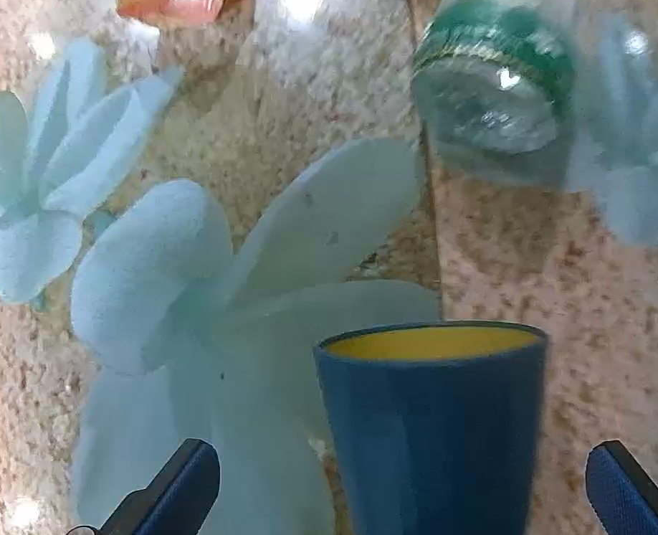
Prompt: Which one's nearer, point (401, 246) or point (502, 442)?
Response: point (502, 442)

Prompt: Please compute the straight-line distance between point (447, 292) and point (502, 442). Give it in inches. Just the number.
Response: 3.3

Prompt: Distance of point (131, 54) from the lens in inches? Just the number.
Response: 8.0

Prompt: Length of the straight line joining point (325, 330) and point (196, 192) in inches? Just the number.
Response: 3.3

Prompt: How far is point (378, 335) from me, looking through this camera in inches? Just the number.
Response: 6.7

Prompt: What distance separates point (325, 330) from the camera in inches? Just the number.
Response: 7.1

Prompt: Camera-to-point (196, 192) range in inches? Just the number.
Response: 7.5

Prompt: In this photo, does point (447, 292) lie less than 6 inches from the point the shot was taken from? True or false?
Response: false

